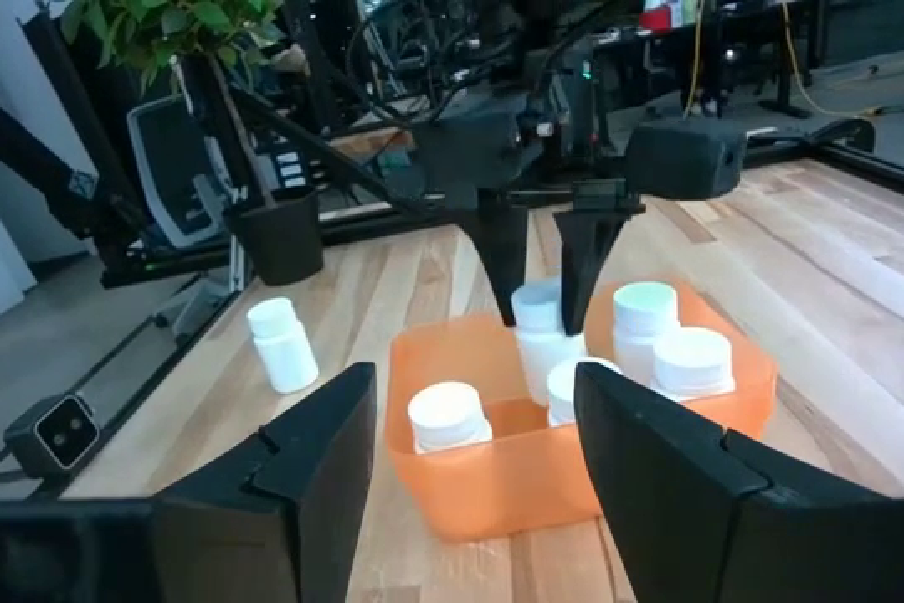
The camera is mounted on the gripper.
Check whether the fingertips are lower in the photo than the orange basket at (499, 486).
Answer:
No.
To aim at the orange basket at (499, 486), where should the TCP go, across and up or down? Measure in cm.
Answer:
1.8 centimeters to the right, then 11.5 centimeters down.
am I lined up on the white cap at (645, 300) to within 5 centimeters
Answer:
No.
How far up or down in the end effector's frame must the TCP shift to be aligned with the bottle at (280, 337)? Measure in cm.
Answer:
12.2 centimeters down.
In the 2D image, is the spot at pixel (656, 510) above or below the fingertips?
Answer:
Below.
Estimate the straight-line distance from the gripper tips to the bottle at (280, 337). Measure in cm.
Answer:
Roughly 34.6 centimeters.
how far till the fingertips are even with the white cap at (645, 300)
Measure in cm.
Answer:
Roughly 16.6 centimeters.
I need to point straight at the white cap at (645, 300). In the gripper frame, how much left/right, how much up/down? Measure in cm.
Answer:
9.6 centimeters to the right, then 4.3 centimeters down.
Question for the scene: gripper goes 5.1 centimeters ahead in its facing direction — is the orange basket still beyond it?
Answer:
Yes.
